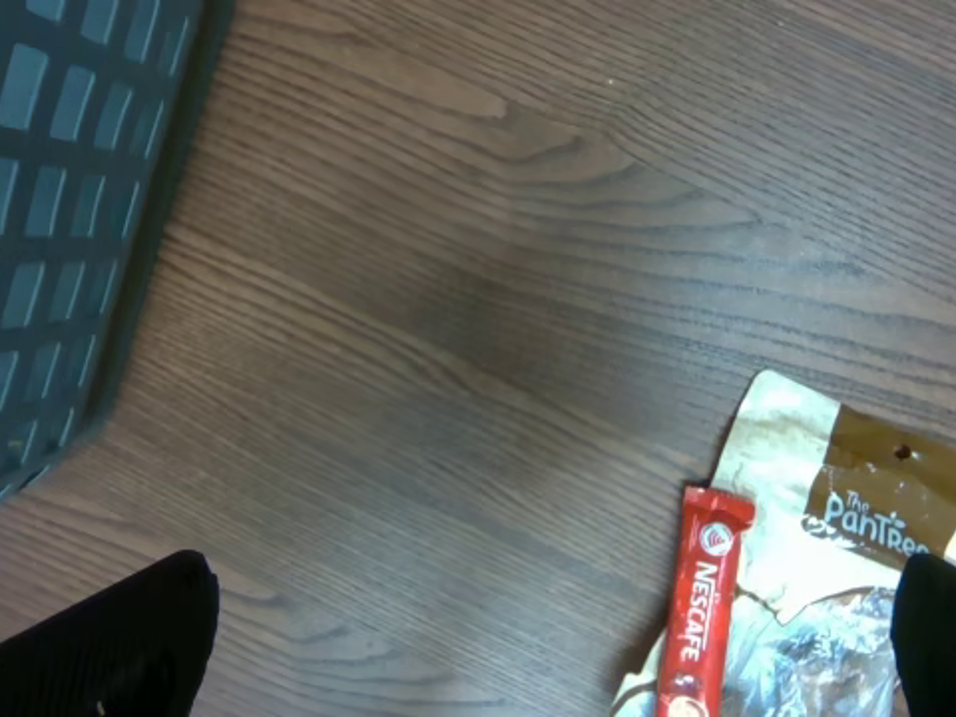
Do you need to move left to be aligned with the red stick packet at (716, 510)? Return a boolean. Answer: False
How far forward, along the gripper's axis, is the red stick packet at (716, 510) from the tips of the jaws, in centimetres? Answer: It's 17.5 cm.
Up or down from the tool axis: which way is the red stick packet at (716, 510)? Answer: Move down.
